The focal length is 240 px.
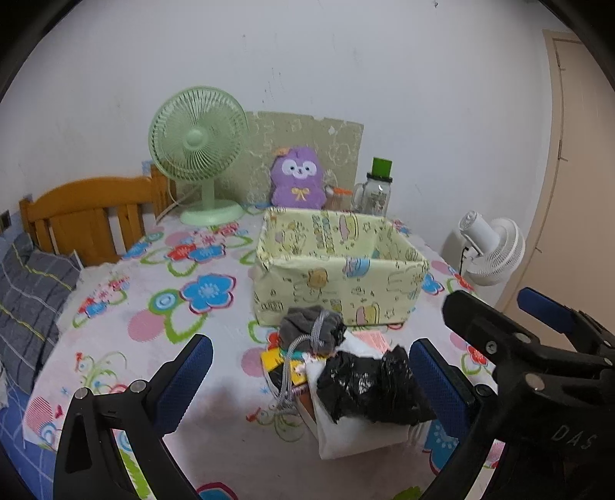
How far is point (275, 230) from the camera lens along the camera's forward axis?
35.9cm

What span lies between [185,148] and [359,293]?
0.422 m

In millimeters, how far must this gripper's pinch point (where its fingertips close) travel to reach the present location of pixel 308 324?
86

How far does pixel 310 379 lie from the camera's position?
179mm

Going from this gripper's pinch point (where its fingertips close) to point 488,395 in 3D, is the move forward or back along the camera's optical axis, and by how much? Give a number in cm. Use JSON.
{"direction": "back", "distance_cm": 7.5}

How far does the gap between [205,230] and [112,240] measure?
1.705 feet

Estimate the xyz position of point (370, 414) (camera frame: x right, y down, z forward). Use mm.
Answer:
(39, 95, 130)

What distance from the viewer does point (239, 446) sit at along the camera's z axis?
5.94 inches

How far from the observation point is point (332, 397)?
0.142m

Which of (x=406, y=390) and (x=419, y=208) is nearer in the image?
(x=406, y=390)

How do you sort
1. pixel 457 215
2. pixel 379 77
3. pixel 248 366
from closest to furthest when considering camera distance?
1. pixel 248 366
2. pixel 379 77
3. pixel 457 215

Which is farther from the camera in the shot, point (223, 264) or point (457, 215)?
point (457, 215)

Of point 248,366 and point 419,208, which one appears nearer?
point 248,366

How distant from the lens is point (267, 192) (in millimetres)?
684

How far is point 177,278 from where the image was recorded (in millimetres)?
337

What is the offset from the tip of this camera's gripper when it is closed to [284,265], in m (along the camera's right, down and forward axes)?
(-0.024, -0.038, 0.093)

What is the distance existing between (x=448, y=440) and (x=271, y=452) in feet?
0.554

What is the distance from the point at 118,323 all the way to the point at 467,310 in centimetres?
36.1

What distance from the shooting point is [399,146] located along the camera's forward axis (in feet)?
2.145

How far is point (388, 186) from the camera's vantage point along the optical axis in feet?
1.902

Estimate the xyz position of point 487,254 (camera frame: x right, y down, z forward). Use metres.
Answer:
(0.640, -0.051, 0.678)

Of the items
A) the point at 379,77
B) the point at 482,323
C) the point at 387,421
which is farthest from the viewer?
the point at 379,77

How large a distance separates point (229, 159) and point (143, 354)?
407 mm

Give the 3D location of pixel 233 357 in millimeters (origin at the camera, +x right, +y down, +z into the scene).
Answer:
(-82, 96, 232)

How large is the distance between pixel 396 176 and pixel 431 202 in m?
0.184

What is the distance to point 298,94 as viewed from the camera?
21.29 inches

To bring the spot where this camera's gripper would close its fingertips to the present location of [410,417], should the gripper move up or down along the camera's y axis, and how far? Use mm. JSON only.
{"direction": "down", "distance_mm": 66}
